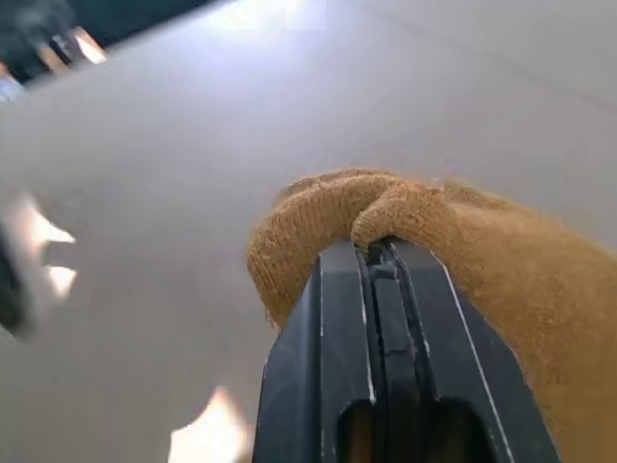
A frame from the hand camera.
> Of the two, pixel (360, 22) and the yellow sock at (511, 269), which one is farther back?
Pixel (360, 22), I'd say.
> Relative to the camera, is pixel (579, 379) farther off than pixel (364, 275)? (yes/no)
yes
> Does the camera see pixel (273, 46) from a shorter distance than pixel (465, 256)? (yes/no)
no
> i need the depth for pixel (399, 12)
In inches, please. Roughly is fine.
It's 19 inches away.
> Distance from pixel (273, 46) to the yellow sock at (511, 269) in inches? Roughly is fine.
Around 19 inches, point to point.
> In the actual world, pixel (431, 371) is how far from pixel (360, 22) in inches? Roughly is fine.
20 inches or so.
